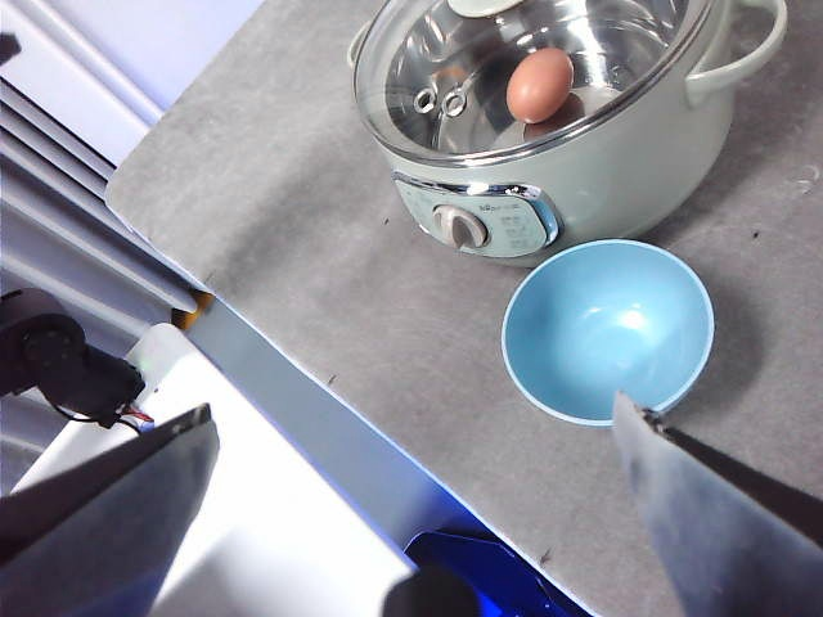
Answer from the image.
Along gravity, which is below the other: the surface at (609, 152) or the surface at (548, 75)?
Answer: surface at (548, 75)
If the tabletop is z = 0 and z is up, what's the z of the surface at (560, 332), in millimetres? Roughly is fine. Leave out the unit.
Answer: 16
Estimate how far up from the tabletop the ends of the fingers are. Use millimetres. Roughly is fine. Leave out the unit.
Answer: 258
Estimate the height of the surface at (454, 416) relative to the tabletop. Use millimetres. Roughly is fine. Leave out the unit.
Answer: 0
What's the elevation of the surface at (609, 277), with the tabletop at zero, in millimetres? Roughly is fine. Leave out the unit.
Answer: 31
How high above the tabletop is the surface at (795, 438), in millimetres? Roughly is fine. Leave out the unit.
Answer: 0
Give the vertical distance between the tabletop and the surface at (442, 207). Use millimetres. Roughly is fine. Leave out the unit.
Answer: 101
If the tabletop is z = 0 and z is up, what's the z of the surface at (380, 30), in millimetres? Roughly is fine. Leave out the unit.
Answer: 136
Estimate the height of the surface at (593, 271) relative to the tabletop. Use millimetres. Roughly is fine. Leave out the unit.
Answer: 37
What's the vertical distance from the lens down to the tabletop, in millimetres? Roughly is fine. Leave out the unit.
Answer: 374
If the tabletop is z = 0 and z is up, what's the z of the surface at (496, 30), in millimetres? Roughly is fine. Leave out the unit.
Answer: 84
